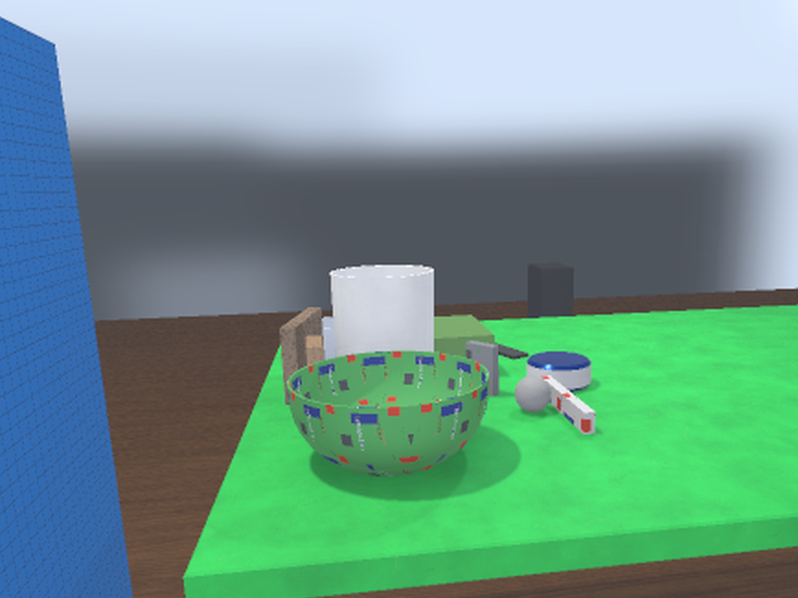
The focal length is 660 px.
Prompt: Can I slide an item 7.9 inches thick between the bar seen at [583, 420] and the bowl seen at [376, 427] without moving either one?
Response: No.

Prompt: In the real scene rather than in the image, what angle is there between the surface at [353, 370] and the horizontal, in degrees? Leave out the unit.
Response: 84

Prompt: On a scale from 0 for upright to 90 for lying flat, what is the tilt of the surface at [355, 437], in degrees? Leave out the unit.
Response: 12

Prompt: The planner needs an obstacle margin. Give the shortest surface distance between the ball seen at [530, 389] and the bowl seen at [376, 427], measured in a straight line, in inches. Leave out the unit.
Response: 3.2

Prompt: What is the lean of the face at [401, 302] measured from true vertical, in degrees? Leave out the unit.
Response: 1

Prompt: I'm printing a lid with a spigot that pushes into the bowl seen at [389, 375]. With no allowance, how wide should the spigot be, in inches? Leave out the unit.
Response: 7.6

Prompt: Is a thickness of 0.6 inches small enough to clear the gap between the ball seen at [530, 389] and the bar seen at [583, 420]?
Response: No.

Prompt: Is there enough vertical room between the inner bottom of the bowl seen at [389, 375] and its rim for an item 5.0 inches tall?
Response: No.

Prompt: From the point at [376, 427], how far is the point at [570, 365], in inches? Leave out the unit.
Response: 14.2

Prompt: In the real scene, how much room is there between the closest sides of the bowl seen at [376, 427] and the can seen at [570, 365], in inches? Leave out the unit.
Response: 6.5

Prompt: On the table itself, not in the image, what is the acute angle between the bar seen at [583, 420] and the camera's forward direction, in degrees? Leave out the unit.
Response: 6

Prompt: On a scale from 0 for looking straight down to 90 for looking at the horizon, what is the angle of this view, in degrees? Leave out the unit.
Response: 81

